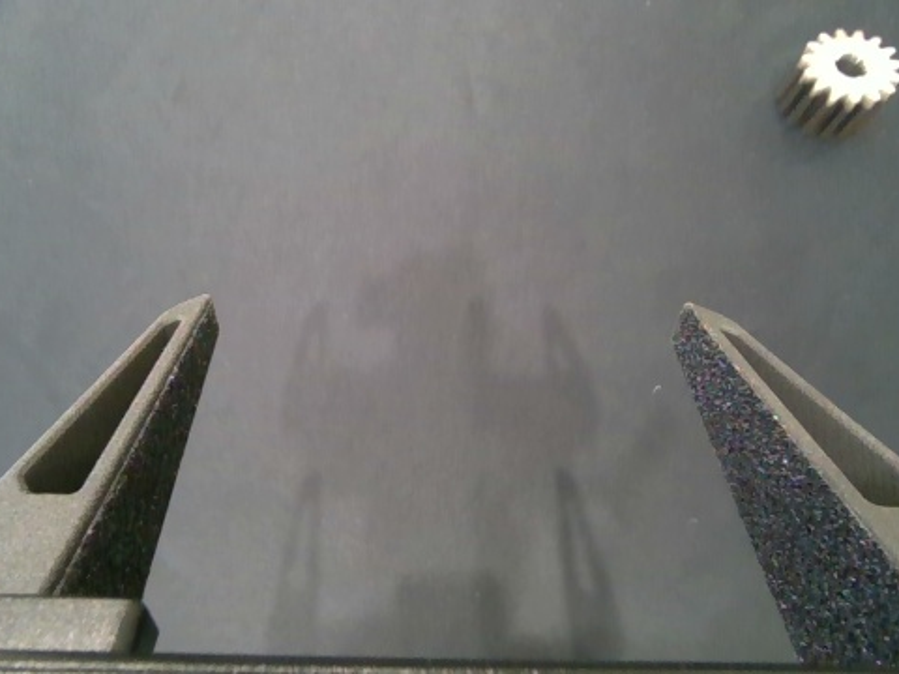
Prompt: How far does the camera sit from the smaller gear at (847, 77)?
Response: 0.271 m

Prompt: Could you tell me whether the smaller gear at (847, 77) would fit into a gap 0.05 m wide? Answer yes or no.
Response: Yes

